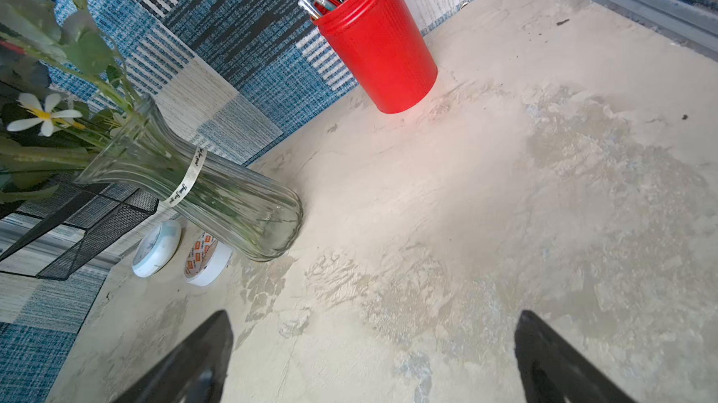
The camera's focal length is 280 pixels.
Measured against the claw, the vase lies left.
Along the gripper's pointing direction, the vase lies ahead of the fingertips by 21.2 cm.
